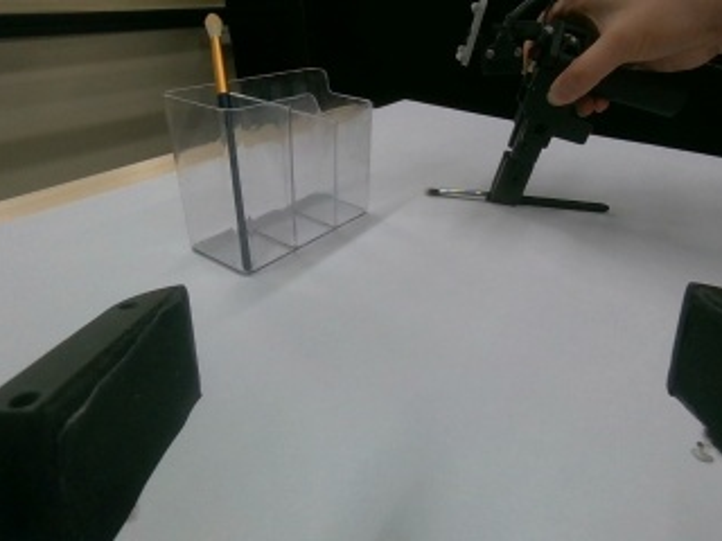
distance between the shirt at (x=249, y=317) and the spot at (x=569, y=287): not in view
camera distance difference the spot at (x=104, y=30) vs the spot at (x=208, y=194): 76.5 cm
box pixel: (x=274, y=170)
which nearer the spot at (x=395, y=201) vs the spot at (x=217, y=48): the spot at (x=217, y=48)
